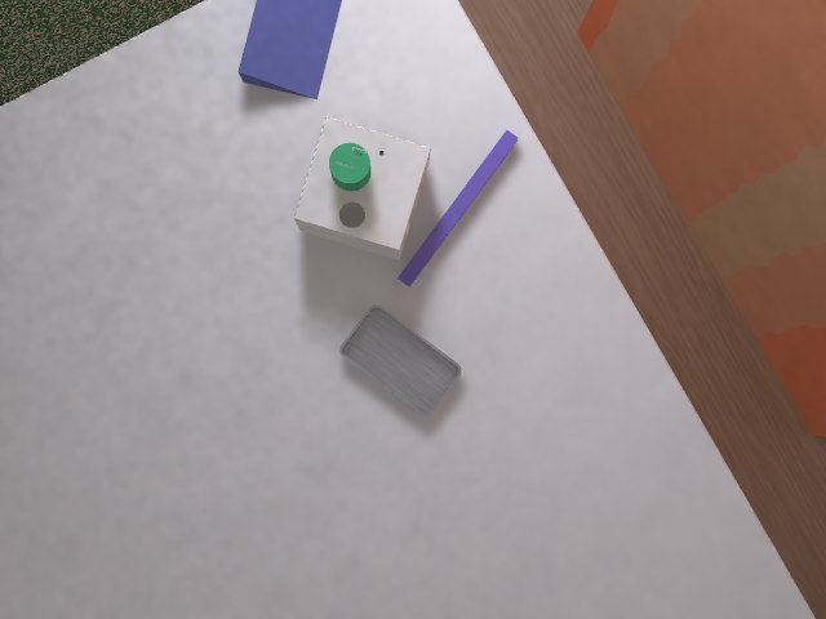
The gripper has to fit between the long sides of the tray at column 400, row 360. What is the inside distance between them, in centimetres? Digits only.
4.8
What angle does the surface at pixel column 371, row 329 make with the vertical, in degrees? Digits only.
90
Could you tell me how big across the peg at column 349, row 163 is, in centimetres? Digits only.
3.2
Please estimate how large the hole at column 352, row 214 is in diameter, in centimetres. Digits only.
2.1
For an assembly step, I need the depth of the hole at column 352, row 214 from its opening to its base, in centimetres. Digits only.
2.1
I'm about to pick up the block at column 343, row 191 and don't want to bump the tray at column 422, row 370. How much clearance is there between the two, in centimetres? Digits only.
4.2
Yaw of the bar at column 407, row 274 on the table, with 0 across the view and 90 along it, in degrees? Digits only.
54
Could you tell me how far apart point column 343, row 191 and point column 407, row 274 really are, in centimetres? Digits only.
9.0
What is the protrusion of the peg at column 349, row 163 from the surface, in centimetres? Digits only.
2.8
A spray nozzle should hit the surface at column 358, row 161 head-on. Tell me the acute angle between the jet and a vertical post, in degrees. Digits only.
0
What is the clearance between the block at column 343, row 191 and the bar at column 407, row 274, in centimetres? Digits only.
0.8
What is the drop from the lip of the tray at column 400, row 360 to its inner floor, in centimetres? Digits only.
0.8
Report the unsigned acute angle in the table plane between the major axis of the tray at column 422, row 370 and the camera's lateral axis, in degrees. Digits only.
37
